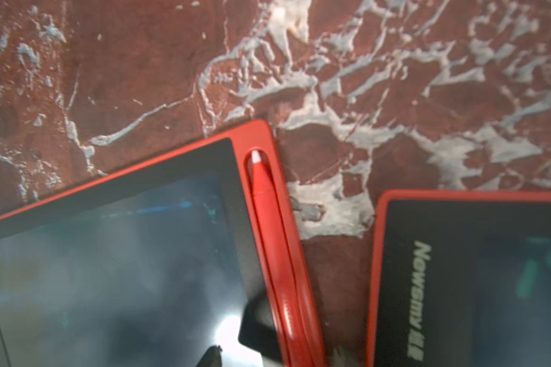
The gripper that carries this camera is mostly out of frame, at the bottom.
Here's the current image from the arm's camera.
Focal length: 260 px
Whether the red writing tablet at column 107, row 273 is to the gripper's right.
No
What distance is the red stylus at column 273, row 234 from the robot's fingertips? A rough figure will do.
That's about 4 cm.
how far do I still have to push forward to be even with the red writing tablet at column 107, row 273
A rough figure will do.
It's 4 cm.
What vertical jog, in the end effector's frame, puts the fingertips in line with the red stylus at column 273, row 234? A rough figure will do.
It's 4 cm up.
